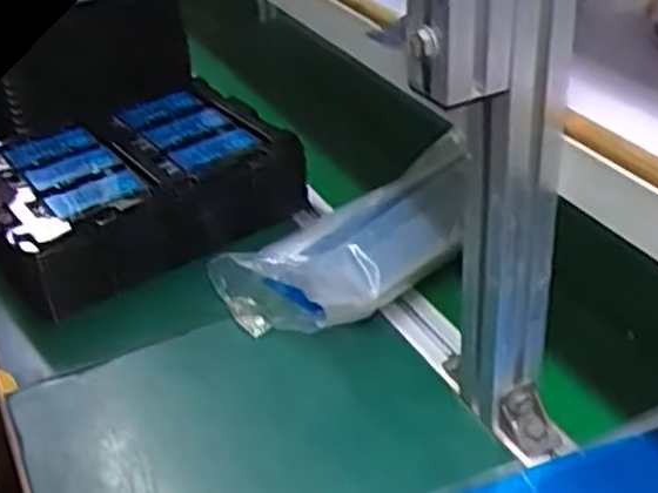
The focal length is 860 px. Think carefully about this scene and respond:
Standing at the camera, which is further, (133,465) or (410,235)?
(410,235)

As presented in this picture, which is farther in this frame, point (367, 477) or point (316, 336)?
point (316, 336)

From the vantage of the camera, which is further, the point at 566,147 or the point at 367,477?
the point at 367,477

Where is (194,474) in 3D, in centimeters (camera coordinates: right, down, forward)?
(-9.3, 15.8, 59.4)

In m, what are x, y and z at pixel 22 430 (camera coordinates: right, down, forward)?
(-0.216, 0.130, 0.605)

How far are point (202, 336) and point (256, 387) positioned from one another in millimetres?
70

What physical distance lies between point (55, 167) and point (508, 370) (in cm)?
46.7

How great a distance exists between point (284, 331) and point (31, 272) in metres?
0.22

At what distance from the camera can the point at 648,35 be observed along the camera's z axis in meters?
0.56

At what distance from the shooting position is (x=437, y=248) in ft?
2.42

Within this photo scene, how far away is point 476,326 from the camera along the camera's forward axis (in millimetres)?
599

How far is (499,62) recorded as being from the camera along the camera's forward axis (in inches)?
17.69

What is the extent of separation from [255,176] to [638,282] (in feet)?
1.14

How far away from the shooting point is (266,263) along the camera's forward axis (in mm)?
693

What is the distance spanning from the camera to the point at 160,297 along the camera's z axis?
28.88 inches

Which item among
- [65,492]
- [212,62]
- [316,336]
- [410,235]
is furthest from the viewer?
[212,62]

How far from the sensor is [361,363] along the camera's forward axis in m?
0.66

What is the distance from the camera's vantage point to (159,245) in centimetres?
75.5

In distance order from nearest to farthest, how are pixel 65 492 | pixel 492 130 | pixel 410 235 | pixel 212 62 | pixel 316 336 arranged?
1. pixel 492 130
2. pixel 65 492
3. pixel 316 336
4. pixel 410 235
5. pixel 212 62

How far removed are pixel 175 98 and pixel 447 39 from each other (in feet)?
1.70

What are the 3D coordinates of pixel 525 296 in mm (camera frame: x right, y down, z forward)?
(122, 31, 533)

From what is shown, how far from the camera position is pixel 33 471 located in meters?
0.57

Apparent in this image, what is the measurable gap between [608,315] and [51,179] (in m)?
0.51
